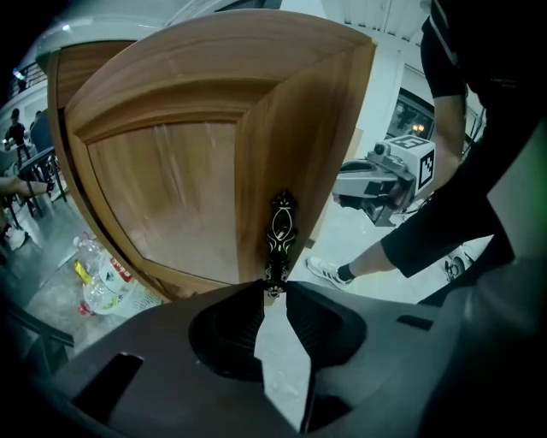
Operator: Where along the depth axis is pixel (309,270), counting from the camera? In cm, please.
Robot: 75.4 cm.
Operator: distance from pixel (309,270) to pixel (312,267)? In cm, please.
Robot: 2.7 cm.
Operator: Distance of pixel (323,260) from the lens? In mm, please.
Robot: 816 mm.
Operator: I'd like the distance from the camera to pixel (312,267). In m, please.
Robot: 0.755 m.
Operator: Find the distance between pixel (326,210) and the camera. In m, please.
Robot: 1.084 m.
